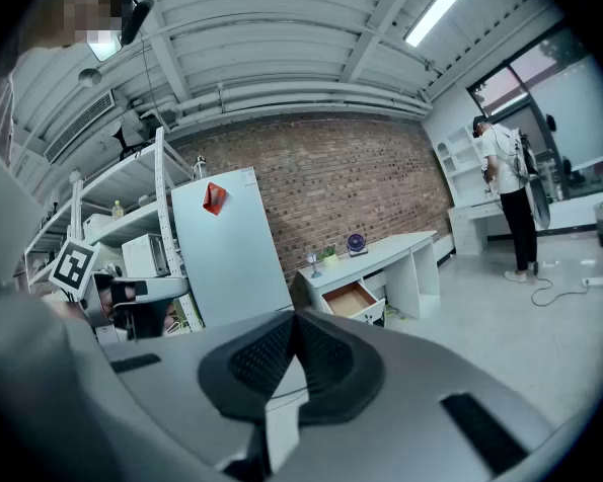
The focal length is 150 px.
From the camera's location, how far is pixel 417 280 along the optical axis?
109.0 centimetres

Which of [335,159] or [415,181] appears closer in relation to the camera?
[335,159]

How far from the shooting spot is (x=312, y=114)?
1.554m

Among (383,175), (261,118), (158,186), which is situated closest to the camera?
(158,186)

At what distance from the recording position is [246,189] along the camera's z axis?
788 millimetres

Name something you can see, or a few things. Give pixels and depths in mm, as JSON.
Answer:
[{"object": "drawer", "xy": [350, 299], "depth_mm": 1021}]

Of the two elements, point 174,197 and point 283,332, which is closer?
point 283,332

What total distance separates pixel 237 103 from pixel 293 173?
92.8 cm

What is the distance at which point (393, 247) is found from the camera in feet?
3.747

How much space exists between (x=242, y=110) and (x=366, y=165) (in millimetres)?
1523

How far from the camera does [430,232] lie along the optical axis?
1.136 meters

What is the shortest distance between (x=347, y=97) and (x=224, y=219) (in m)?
1.975

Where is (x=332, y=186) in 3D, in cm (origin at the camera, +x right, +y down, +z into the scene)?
(33.9, -57.9, 155.9)

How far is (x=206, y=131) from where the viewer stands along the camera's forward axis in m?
1.287

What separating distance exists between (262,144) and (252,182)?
3.096 feet

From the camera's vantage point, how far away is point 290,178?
1.468m

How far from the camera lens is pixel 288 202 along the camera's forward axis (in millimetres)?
1456

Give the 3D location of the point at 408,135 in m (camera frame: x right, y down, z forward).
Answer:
(1.779, -1.711, 1.892)
